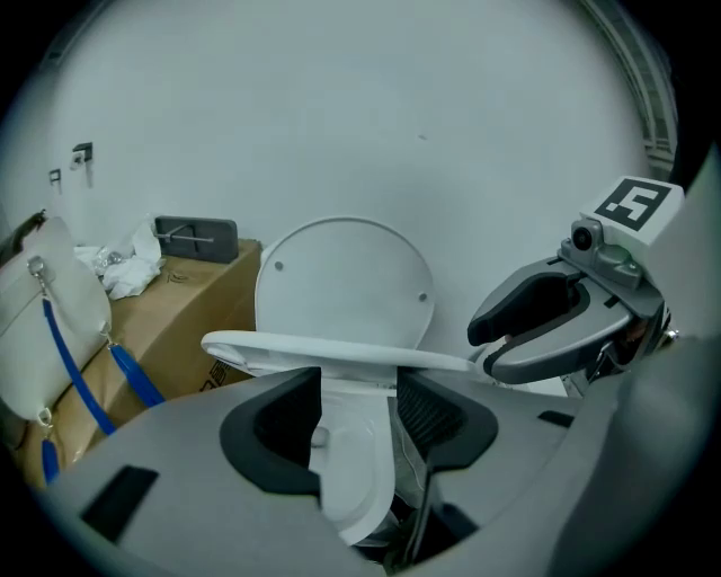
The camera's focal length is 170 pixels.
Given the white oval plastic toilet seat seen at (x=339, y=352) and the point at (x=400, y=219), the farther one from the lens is the point at (x=400, y=219).
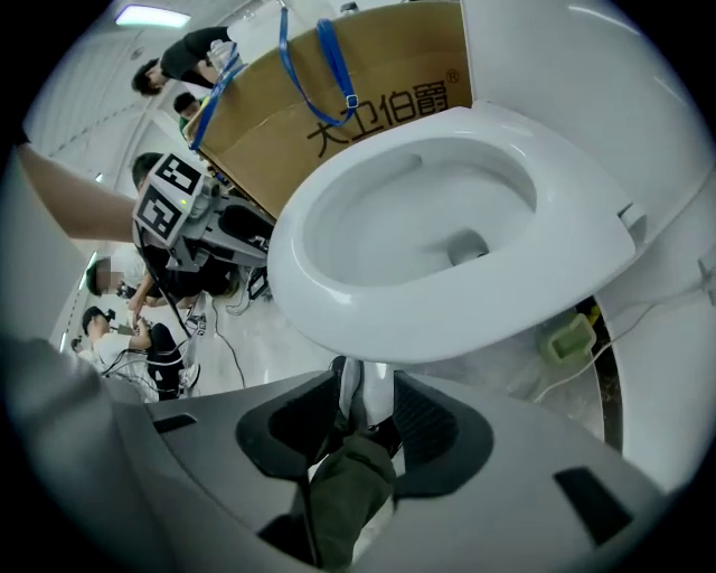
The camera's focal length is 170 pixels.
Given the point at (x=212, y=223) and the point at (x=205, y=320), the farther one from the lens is the point at (x=205, y=320).
